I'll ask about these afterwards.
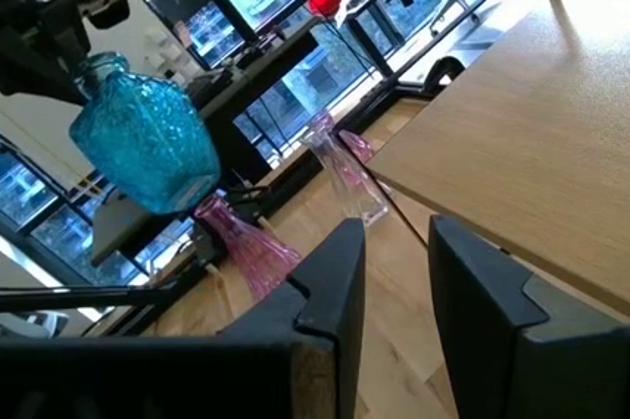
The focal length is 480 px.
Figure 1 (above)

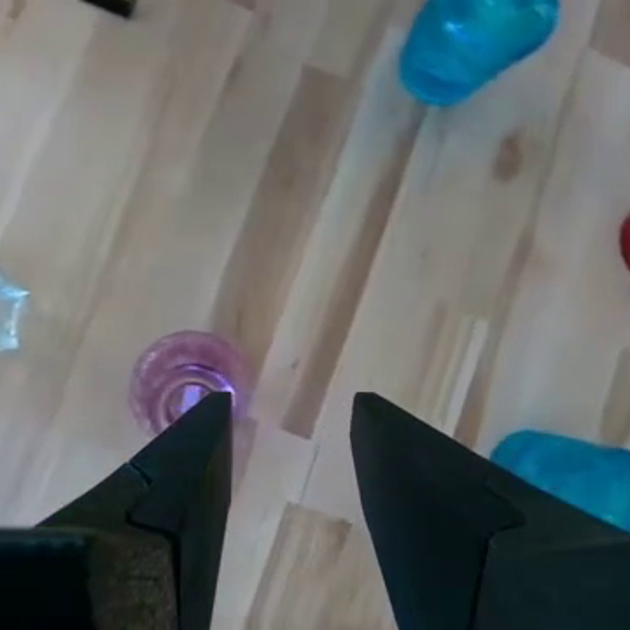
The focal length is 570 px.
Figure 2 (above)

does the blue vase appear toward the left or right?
right
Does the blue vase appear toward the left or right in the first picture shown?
left
